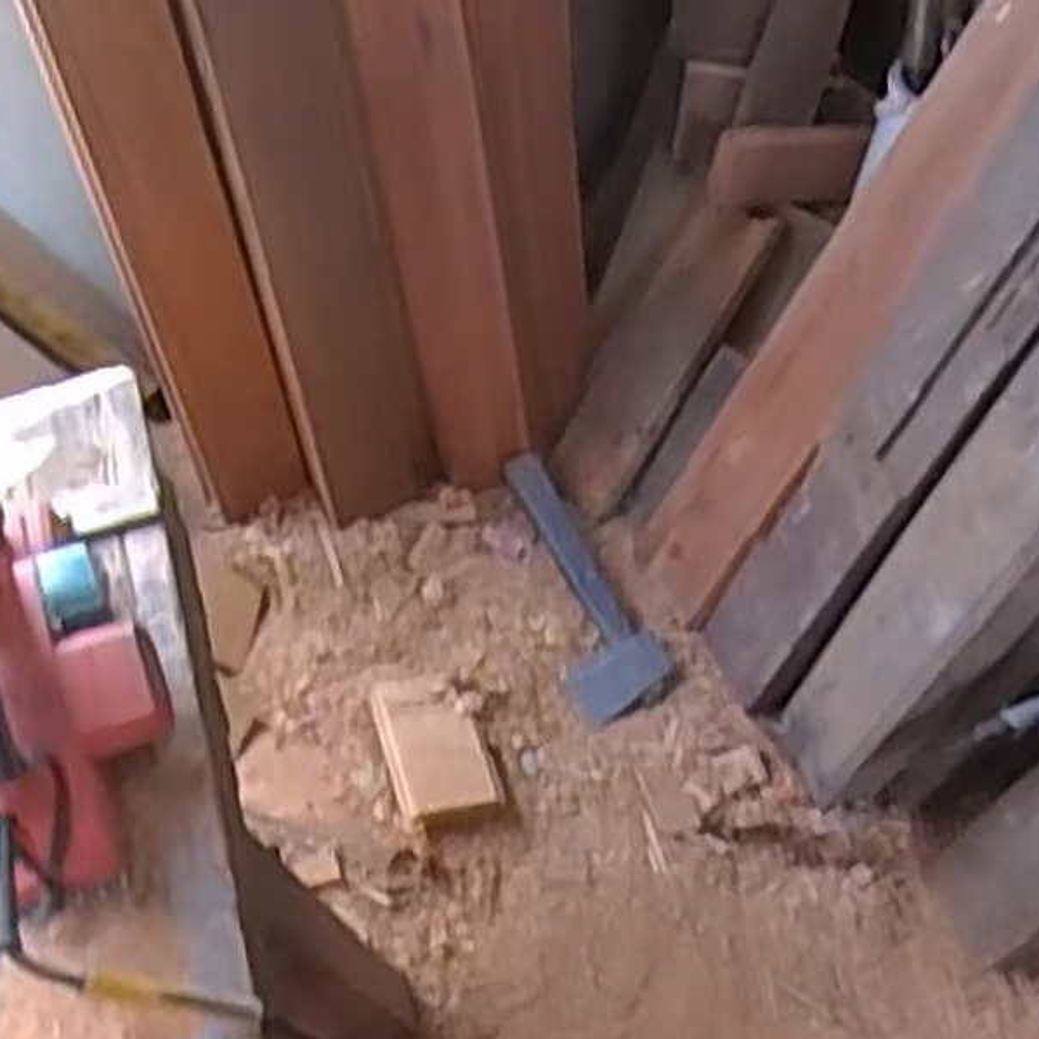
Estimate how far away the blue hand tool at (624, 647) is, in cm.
158.5
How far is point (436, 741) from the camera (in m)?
1.46
